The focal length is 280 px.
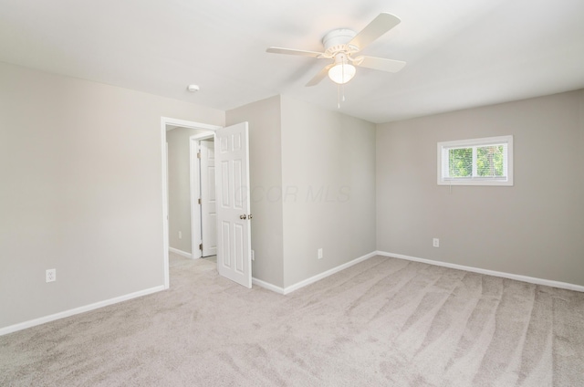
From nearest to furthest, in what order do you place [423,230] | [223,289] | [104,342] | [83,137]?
1. [104,342]
2. [83,137]
3. [223,289]
4. [423,230]

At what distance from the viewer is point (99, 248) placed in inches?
113

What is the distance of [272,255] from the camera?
3.37 metres

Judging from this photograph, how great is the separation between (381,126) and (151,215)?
385cm

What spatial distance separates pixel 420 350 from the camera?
211 cm

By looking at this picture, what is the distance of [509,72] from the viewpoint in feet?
8.69

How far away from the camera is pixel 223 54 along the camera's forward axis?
7.32 feet

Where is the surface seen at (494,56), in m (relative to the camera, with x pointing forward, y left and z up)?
(2.30, -1.67, 1.13)

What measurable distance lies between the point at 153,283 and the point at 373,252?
345cm

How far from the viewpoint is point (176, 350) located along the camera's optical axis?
2150mm

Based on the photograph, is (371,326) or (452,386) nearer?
(452,386)

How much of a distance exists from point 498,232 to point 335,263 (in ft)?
7.28

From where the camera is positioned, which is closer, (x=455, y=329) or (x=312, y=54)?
(x=312, y=54)

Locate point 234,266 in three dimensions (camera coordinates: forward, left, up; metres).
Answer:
(3.60, 0.75, -0.95)

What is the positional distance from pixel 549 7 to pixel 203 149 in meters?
4.37

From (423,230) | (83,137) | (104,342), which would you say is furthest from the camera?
(423,230)

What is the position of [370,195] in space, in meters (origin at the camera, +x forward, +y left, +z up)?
(4.80, -1.34, -0.04)

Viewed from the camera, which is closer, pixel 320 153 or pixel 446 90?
pixel 446 90

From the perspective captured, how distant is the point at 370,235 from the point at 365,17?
3.65 m

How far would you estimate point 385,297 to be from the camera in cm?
309

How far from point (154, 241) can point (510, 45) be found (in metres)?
3.86

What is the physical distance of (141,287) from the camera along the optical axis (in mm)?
3166

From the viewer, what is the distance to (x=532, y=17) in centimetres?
178
